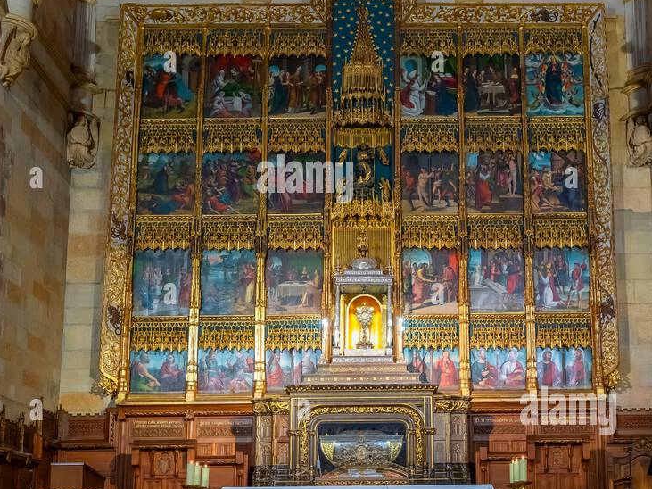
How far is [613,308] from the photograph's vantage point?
1859cm

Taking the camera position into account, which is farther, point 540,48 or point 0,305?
point 540,48

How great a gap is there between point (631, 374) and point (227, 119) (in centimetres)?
761

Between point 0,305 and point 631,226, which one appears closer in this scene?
point 0,305

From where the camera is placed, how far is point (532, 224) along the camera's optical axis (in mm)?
18933

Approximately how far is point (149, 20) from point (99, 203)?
3.24 m

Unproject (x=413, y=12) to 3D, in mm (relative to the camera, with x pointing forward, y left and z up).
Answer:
(19815, -1464, 3878)

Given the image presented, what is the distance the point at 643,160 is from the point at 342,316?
5608mm

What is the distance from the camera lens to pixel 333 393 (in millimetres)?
16643

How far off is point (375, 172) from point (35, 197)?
5408 mm

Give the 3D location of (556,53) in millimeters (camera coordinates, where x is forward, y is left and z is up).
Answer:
(19699, -3821, 3178)

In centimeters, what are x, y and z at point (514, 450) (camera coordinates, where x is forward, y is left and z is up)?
(1803, -284, -310)

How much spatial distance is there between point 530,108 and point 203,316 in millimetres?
6319

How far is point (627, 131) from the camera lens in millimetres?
19385

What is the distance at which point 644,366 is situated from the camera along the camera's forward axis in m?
18.6

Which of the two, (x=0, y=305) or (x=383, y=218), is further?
(x=383, y=218)

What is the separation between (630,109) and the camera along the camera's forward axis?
19598 mm

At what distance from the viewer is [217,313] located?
18.7 m

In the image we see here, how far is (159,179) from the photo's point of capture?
760 inches

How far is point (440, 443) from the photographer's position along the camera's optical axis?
16.7 metres

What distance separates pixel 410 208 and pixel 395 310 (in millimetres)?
1843
